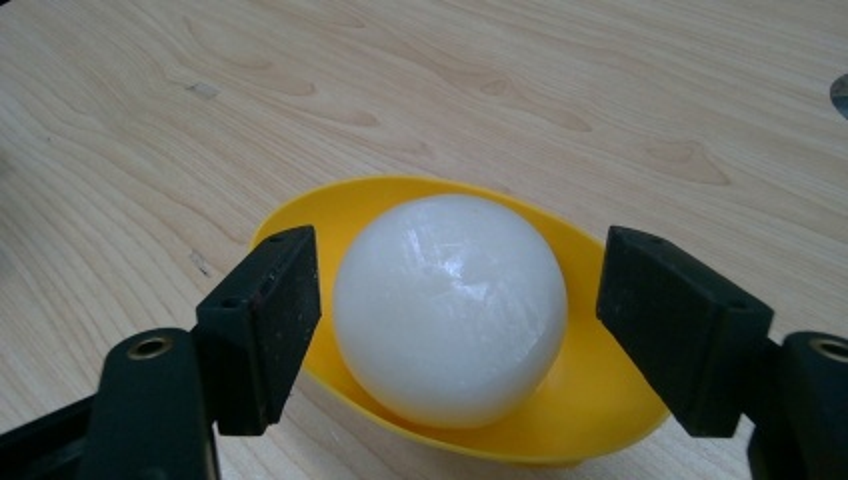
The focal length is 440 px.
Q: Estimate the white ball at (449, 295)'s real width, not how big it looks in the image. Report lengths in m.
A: 0.061
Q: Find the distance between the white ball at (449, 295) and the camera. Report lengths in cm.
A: 11.1
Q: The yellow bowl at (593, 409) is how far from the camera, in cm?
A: 11.9
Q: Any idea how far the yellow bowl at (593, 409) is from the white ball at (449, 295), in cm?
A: 5.2
